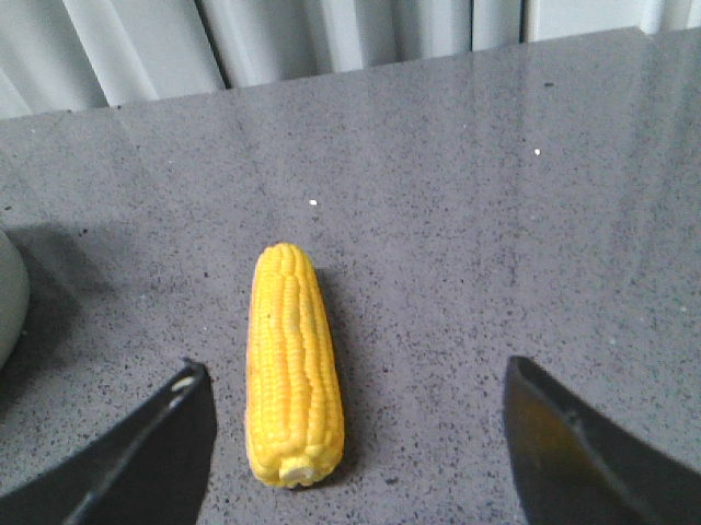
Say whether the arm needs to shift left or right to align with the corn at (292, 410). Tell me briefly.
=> Left, judging by the image.
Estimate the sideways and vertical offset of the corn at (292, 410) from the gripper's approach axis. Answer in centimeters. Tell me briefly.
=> Go 2.8 centimetres left and 9.1 centimetres down.
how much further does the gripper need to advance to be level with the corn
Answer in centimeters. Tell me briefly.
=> It's 11.6 centimetres.
